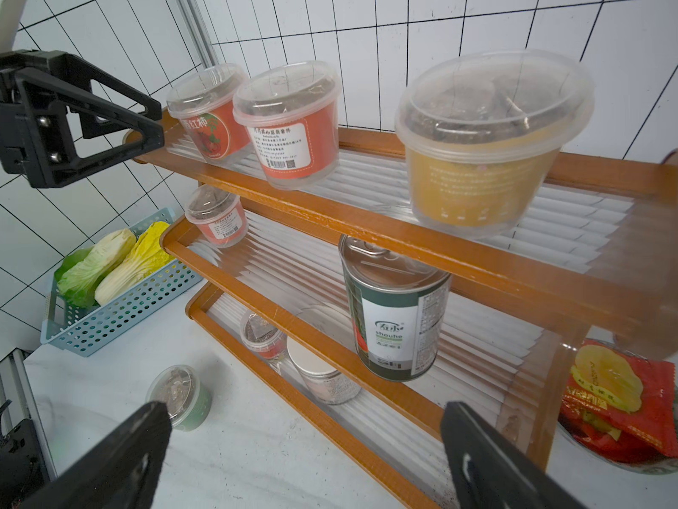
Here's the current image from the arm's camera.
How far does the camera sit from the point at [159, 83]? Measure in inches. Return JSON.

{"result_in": 24.7}

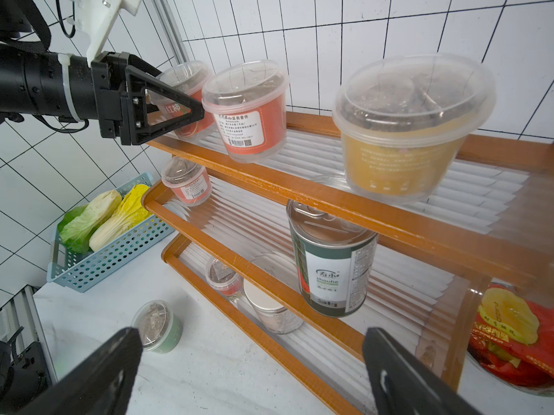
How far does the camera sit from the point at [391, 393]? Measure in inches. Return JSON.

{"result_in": 3.3}

